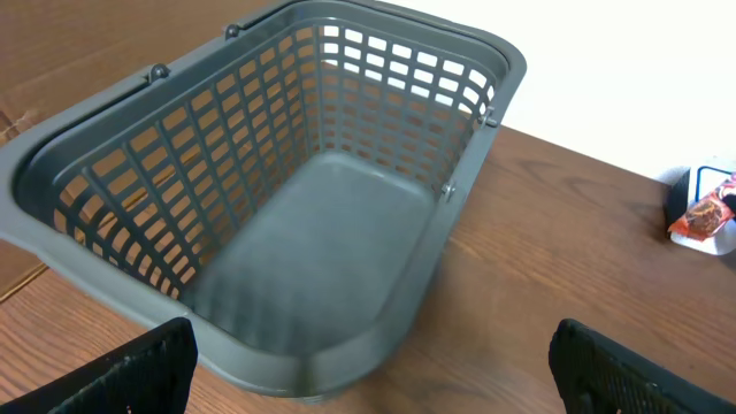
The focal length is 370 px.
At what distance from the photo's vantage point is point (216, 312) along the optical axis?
454mm

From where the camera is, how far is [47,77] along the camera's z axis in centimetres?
42.4

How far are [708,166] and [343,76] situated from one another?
0.602 m

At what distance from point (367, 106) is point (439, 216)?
353mm

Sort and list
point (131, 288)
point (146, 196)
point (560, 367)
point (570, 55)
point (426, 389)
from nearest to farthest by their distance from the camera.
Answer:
1. point (560, 367)
2. point (131, 288)
3. point (146, 196)
4. point (426, 389)
5. point (570, 55)

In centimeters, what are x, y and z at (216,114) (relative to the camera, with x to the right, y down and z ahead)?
(-17.5, -10.5, 42.3)

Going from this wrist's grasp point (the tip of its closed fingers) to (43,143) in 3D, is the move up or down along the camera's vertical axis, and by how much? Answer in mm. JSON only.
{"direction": "up", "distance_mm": 81}

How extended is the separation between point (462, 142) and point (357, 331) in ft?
0.904

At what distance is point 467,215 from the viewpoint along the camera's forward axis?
1.987 ft

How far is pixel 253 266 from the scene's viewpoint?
0.499m

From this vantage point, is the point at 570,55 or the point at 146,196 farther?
the point at 570,55

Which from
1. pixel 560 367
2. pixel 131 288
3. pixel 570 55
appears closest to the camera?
pixel 560 367

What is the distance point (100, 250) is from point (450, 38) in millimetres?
427

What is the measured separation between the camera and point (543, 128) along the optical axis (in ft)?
2.427

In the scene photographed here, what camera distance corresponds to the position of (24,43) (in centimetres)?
39.5

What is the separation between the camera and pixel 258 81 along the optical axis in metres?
0.461

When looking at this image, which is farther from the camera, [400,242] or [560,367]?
[400,242]

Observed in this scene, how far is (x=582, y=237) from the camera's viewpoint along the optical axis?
0.594 m

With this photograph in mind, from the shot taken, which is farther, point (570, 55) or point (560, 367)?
point (570, 55)

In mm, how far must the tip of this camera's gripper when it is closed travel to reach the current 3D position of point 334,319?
386

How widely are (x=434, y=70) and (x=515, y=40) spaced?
0.286m

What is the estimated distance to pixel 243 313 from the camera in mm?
458

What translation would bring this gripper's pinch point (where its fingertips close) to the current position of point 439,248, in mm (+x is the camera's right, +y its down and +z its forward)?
(44, -7, 141)

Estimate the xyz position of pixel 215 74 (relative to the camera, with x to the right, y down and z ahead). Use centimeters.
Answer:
(-16.4, -14.1, 39.3)

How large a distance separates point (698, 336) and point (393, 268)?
0.420 meters

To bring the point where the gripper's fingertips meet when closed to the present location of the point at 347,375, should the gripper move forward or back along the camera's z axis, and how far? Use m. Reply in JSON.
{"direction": "forward", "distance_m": 0.083}

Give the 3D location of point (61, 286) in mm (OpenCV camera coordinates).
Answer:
(-413, 106, 492)
